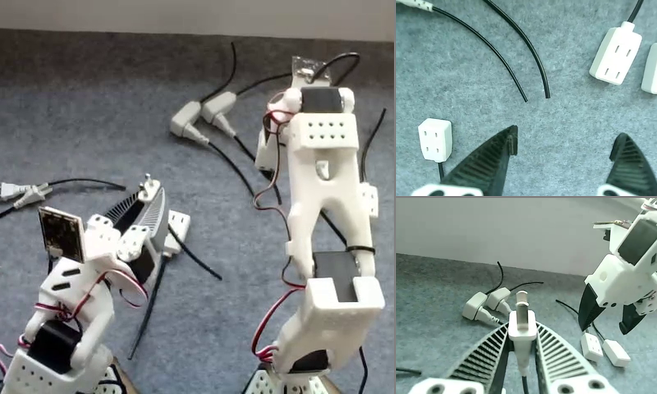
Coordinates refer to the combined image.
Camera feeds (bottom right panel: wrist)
1. Does the pale wall at (520, 228) sit beyond the 30 centimeters mark from the camera? Reply YES or NO.
YES
2. The white two-prong plug at (522, 323) — depth? Reply in plain English.
Depth: 11.5 centimeters.
3. which is deeper pixel (456, 302) or pixel (529, 256)
Reply in plain English.
Pixel (529, 256) is further away.
4. Work out how far pixel (606, 205) is from the camera's viewpoint. Reply in plain English.
The camera is 50.6 centimeters from pixel (606, 205).
5. Work out how much farther pixel (635, 213) lies from the camera than pixel (520, 341) does. Reply in plain English.
44.0 centimeters.
6. Which one is farther, camera-wise: pixel (576, 354) or pixel (410, 266)? Reply in plain English.
The more distant is pixel (410, 266).
7. How long would a straight line from the white two-prong plug at (522, 323) to the pale wall at (520, 228) be? Reply in plain English.
~39.6 centimeters
